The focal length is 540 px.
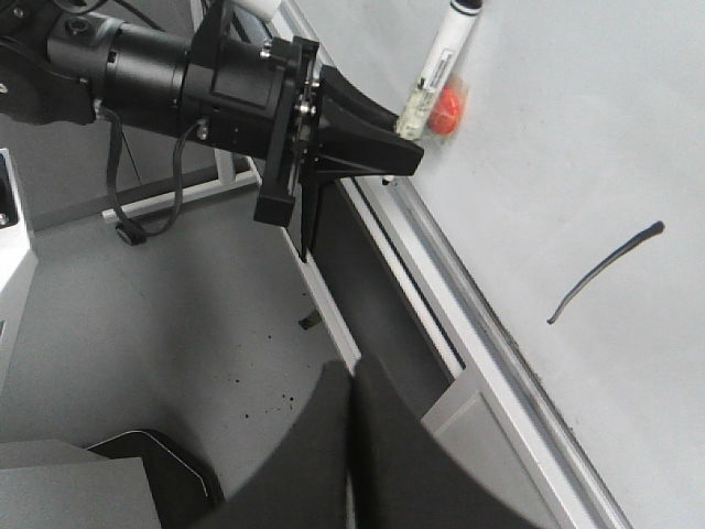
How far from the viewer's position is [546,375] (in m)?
0.317

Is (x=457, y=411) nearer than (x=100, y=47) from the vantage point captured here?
No

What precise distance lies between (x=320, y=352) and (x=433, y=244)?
86.6 cm

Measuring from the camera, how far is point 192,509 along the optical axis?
88.5 centimetres

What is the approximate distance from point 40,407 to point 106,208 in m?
0.454

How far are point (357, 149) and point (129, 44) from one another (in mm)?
128

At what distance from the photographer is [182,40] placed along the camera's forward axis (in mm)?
285

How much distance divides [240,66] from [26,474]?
54.5 cm

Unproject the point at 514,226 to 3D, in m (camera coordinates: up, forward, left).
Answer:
(0.015, 0.296, -0.087)

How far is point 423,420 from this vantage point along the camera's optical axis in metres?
0.540

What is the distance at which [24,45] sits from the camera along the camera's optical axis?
0.262 meters

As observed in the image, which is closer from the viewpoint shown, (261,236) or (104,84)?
(104,84)

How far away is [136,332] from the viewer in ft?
3.917

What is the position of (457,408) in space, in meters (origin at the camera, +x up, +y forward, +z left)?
(-0.128, 0.447, -0.083)

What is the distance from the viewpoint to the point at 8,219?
1.424 ft

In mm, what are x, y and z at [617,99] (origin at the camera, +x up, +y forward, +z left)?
(59, 210, -101)

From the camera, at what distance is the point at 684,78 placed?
0.183 metres

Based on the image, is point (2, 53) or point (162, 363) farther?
point (162, 363)

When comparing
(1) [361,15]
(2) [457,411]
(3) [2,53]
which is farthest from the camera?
(2) [457,411]

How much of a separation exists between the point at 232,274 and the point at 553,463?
103.4 centimetres

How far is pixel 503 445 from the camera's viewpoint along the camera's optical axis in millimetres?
407

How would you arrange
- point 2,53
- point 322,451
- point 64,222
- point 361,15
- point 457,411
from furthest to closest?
point 64,222 → point 457,411 → point 361,15 → point 2,53 → point 322,451

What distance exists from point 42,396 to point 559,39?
1188 mm
